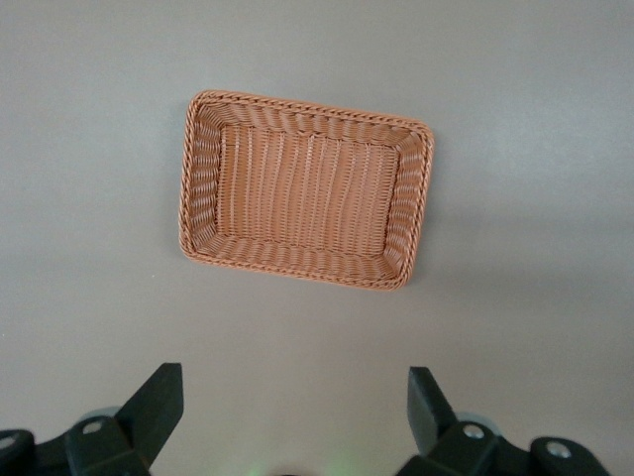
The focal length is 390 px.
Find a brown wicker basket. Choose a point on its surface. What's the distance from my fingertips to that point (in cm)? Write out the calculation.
Where the fingertips would meet: at (296, 387), depth ≈ 16.4 cm
Brown wicker basket: at (309, 190), depth ≈ 59.9 cm
Forward = object depth - fingertip depth = 59.9 - 16.4 = 43.5 cm
Right of the fingertips ≈ -0.6 cm
Down from the fingertips ≈ -14.2 cm
Total distance = sqrt(forward^2 + right^2 + down^2) = sqrt(43.5^2 + (-0.6)^2 + (-14.2)^2) = 45.8 cm
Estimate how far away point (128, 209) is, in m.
0.618
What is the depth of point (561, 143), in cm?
57.9
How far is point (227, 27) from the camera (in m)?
0.563
